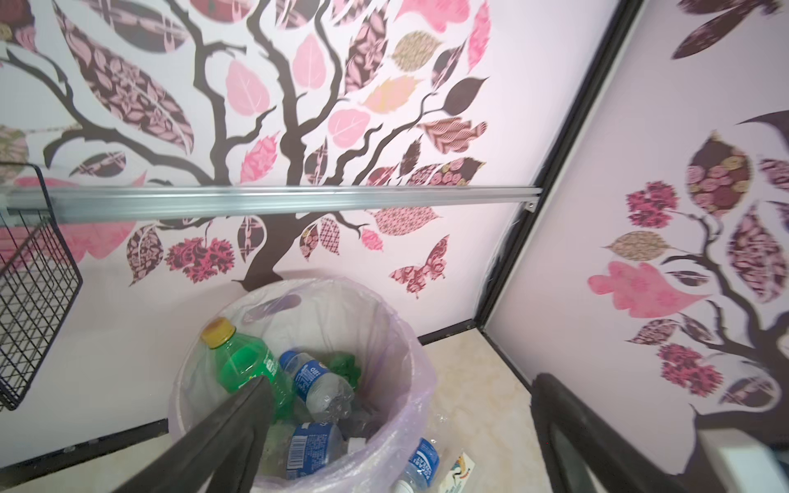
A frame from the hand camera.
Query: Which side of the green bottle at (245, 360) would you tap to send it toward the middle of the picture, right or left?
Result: left
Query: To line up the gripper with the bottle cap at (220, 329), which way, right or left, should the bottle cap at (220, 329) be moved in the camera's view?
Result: right
